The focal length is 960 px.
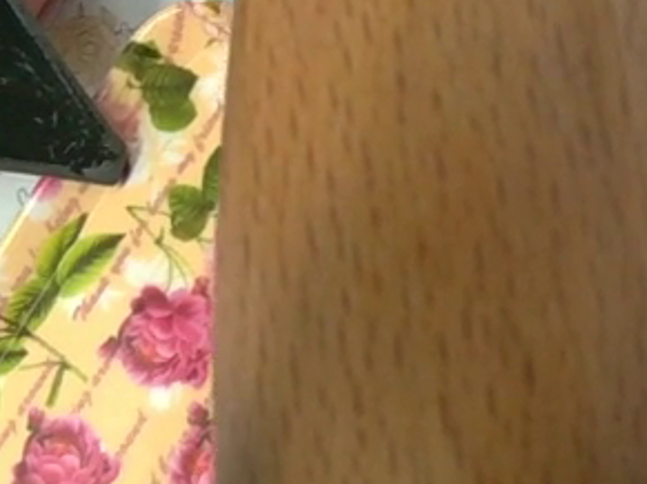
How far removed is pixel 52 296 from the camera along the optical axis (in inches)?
11.88

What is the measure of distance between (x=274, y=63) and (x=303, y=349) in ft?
0.056

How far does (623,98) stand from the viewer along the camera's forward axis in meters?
0.052

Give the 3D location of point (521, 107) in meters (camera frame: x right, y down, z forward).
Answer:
(0.011, -0.007, 0.050)

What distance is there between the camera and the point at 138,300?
0.288 meters

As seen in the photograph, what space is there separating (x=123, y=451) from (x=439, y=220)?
24.1cm

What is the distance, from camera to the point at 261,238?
0.055 meters

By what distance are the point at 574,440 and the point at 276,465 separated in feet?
0.051

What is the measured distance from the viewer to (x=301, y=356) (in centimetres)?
5.1

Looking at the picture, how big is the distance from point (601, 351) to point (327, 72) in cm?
2.1

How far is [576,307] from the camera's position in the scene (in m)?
0.048

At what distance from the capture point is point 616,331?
0.158ft

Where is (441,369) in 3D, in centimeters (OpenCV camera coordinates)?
(0.6, 0.6, 4.7)

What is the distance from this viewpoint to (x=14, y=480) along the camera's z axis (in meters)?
0.289

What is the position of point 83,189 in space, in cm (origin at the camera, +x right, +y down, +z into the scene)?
(-6.9, -1.6, 30.3)

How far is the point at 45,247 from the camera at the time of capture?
30.5 centimetres
